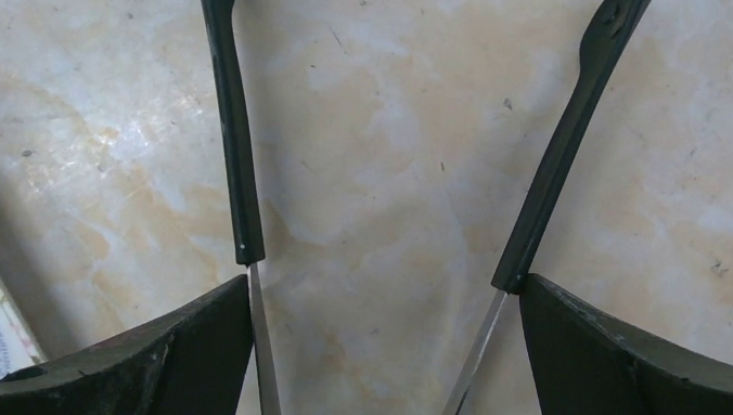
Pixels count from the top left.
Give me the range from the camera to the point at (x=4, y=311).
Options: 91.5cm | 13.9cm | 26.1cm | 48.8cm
13.9cm
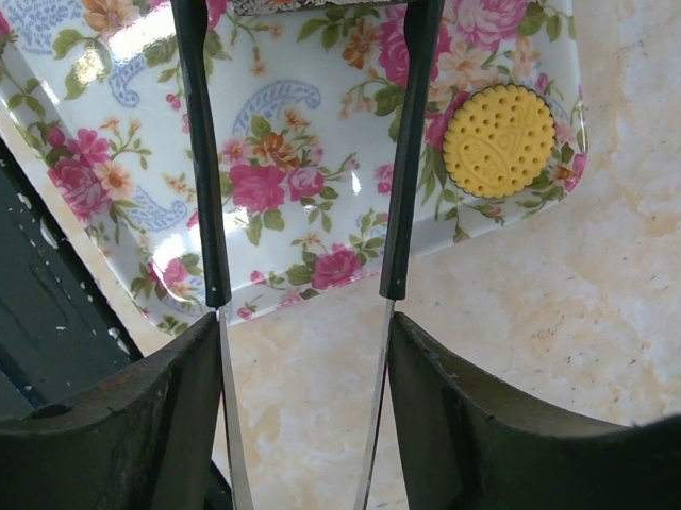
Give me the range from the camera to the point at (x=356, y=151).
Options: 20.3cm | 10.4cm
20.3cm
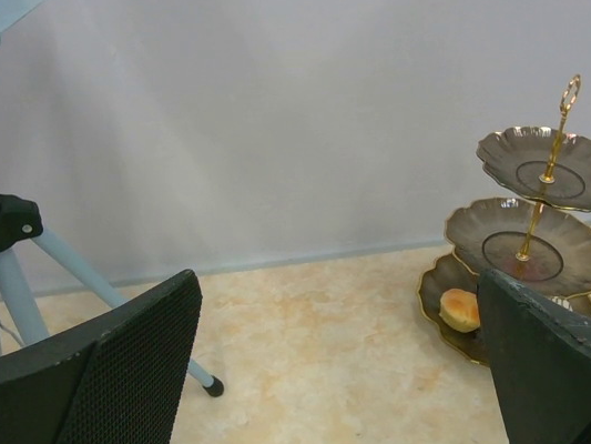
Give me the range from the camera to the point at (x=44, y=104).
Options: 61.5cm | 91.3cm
61.5cm
